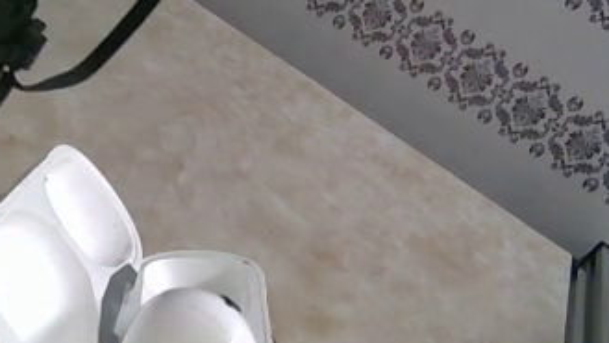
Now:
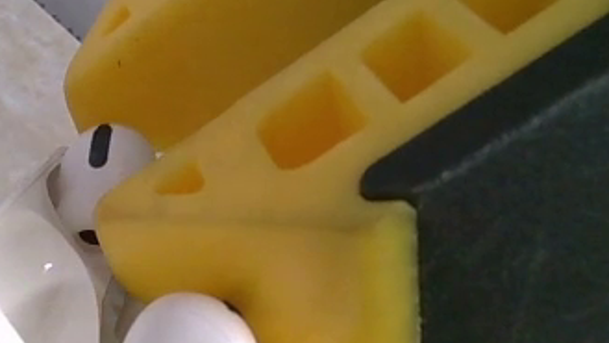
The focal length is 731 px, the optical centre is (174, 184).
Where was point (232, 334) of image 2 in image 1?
moved
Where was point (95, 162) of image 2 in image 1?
moved
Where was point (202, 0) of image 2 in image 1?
out of view
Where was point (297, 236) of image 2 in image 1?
out of view
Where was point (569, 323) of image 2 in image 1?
out of view
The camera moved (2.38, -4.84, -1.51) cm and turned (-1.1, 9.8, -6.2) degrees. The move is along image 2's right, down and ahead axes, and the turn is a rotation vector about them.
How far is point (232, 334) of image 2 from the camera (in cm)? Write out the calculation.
Same point in image 1: it moved, so can't triangulate
Estimated depth ≈ 7.4 cm
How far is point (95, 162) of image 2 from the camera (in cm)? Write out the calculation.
Same point in image 1: it moved, so can't triangulate
Estimated depth ≈ 9.8 cm
